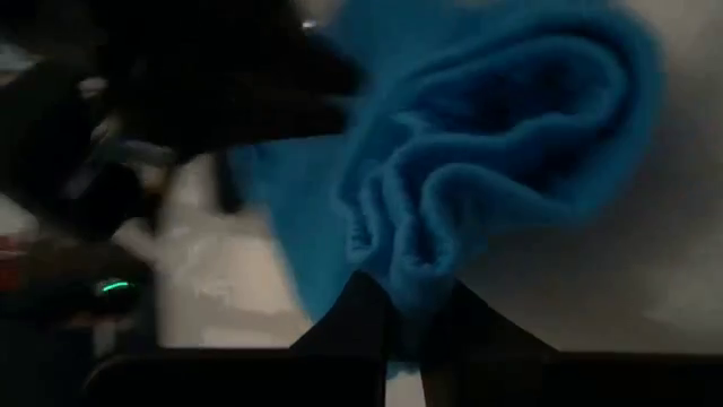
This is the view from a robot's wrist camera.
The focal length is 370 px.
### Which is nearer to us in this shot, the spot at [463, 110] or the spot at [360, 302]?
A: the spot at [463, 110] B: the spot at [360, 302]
B: the spot at [360, 302]

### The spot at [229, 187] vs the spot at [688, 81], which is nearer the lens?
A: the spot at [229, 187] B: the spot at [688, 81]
B: the spot at [688, 81]

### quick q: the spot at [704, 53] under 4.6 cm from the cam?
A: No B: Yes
A: No

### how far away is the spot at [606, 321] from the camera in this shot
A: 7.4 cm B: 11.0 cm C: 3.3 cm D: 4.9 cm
B: 11.0 cm

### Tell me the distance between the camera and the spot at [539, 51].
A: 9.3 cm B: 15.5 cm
A: 9.3 cm

